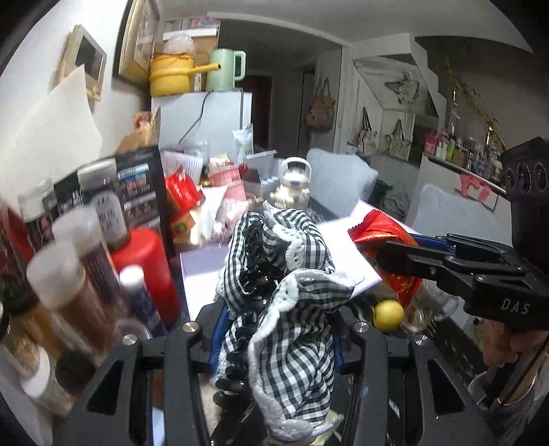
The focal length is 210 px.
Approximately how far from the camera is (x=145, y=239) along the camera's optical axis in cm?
26.8

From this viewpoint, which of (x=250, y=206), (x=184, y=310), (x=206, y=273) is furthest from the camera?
(x=250, y=206)

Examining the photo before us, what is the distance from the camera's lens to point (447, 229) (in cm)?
53.7

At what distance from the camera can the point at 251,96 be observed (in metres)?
0.913

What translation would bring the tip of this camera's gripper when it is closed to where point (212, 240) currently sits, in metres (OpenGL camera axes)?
(-0.131, 0.016, -0.314)

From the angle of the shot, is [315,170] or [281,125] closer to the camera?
[315,170]

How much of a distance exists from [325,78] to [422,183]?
1589 millimetres

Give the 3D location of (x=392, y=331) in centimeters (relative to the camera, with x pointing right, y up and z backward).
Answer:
(22.3, -18.7, -31.8)

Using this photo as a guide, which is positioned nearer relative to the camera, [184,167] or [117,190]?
[117,190]

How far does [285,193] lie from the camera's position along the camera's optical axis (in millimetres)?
617

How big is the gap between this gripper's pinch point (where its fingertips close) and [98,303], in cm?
16.9

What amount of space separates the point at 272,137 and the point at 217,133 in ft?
10.112

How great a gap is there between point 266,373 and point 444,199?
798 mm

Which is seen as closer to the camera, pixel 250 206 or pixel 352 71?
pixel 250 206

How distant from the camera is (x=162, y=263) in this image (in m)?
0.283

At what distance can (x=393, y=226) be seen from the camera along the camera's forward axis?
12.8cm

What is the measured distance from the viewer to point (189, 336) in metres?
0.071

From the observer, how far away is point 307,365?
7.7cm

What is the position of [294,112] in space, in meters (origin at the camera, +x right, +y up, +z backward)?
(0.349, 1.917, -2.992)

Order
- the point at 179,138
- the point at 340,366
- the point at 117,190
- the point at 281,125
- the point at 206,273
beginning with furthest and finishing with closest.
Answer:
the point at 281,125
the point at 179,138
the point at 206,273
the point at 117,190
the point at 340,366

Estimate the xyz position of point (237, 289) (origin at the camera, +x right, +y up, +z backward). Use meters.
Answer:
(-0.017, -0.027, -0.096)

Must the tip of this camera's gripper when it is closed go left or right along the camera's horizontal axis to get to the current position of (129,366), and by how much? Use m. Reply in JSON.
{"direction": "left", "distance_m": 0.050}

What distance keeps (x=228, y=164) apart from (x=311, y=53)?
242.4cm

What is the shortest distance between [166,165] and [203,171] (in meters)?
0.117

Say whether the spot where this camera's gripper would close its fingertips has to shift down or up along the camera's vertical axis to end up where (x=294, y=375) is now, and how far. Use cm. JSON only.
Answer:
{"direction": "down", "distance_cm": 2.6}

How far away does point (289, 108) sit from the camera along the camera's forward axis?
3085 millimetres

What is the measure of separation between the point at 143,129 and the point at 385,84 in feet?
8.352
